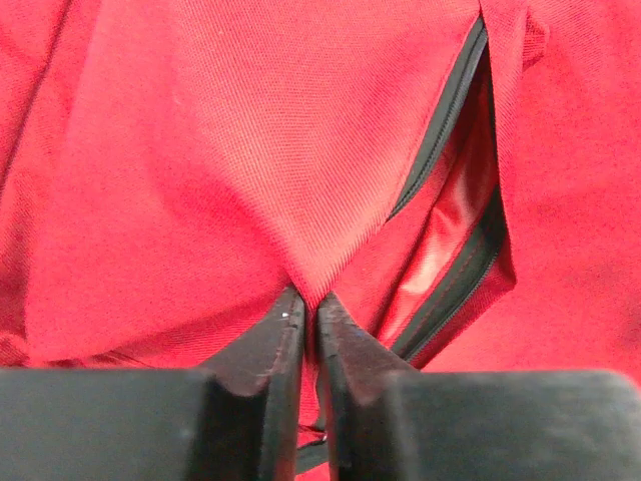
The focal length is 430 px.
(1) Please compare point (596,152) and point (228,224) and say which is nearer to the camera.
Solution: point (228,224)
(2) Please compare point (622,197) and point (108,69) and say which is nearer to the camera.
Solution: point (108,69)
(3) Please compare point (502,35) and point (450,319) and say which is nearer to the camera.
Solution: point (502,35)
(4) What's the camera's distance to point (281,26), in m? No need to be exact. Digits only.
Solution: 0.16
